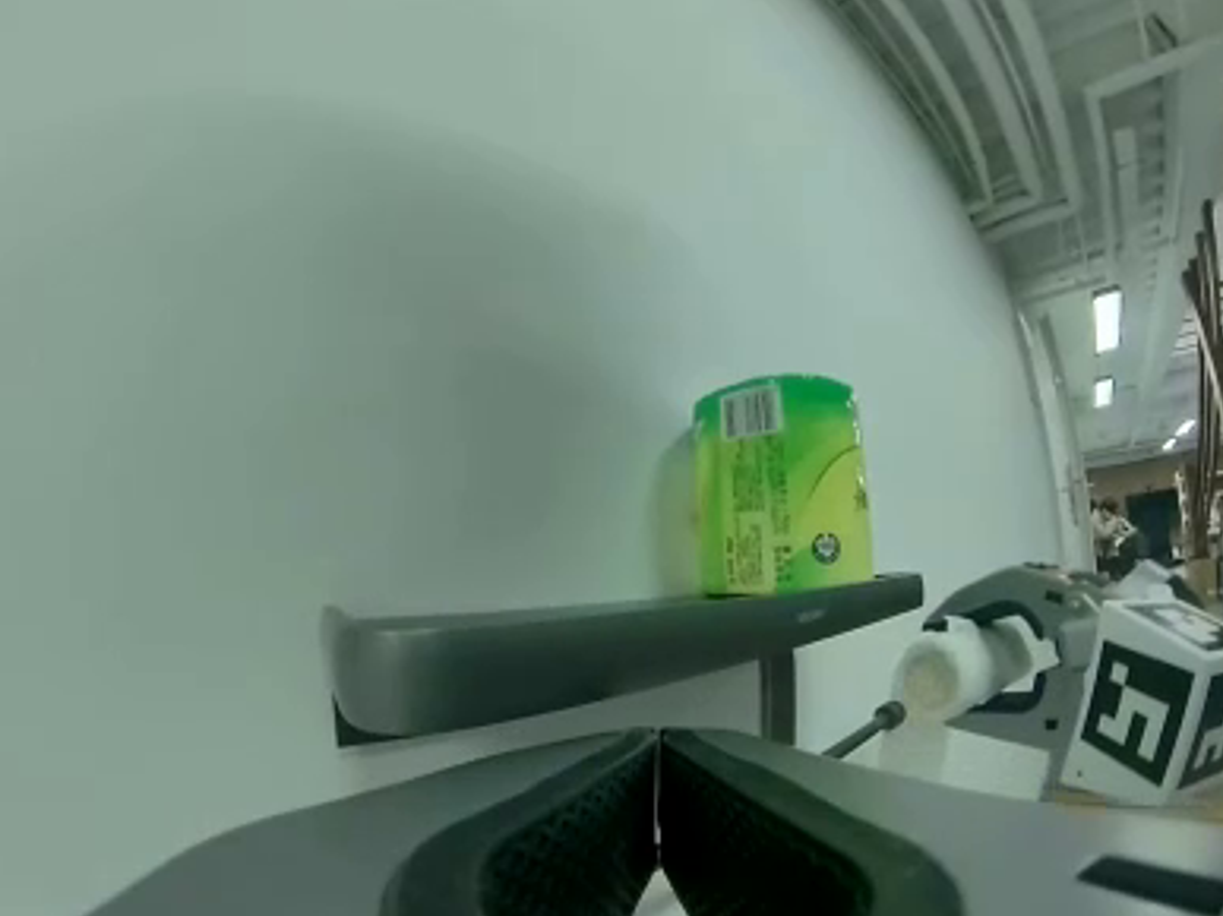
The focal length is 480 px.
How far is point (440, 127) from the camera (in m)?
0.192
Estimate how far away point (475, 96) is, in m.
0.207
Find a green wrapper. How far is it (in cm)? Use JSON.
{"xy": [775, 488], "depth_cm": 21.3}
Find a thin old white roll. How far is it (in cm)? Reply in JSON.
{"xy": [971, 664], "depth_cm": 25.1}
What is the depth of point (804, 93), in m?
0.553
